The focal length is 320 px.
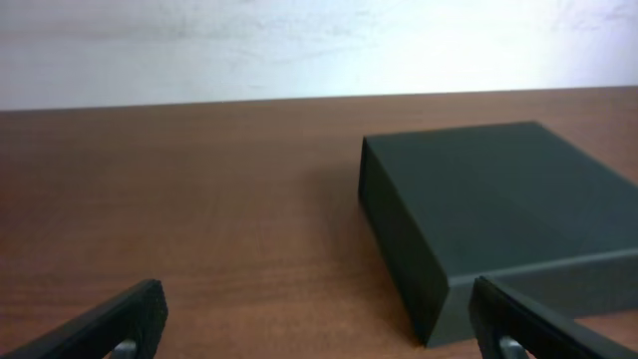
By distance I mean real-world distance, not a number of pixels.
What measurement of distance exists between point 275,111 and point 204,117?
0.399 feet

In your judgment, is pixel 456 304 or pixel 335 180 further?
pixel 335 180

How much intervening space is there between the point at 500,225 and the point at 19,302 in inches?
15.71

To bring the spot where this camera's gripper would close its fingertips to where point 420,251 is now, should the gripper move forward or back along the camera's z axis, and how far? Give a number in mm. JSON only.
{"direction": "forward", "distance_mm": 138}

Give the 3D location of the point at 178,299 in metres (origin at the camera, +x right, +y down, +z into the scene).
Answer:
(-0.122, 0.104, 0.279)

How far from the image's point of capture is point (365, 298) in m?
0.280

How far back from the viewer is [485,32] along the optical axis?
1.892ft

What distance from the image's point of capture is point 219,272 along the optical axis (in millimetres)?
301

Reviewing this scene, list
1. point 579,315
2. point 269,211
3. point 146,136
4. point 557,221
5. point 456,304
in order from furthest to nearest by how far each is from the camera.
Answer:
point 146,136 → point 269,211 → point 579,315 → point 557,221 → point 456,304

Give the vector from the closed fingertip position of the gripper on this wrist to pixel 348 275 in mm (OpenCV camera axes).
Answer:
(27, 55, 204)

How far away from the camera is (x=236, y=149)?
473mm

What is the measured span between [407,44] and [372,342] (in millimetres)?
508

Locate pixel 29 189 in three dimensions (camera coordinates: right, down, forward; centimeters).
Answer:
(-36.2, 1.2, 39.9)

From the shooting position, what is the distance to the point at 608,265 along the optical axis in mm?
216

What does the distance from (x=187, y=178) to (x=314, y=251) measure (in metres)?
0.205

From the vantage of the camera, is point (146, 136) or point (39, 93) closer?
point (146, 136)

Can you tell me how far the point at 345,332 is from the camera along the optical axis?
0.840 ft

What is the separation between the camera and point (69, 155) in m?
0.461

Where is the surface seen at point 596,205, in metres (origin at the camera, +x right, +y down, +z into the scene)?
(0.217, 0.020, 0.251)

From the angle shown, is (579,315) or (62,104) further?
(62,104)

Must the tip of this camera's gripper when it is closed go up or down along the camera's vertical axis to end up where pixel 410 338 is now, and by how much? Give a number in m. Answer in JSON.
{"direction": "down", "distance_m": 0.091}

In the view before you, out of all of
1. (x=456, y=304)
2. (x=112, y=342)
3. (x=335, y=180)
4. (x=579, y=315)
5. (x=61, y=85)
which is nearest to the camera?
(x=112, y=342)

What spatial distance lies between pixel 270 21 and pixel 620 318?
0.570 metres

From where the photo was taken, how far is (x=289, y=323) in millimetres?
262

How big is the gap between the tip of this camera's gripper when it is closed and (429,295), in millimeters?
159

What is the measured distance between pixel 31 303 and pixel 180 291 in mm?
125

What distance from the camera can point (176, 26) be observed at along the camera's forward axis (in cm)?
52.7
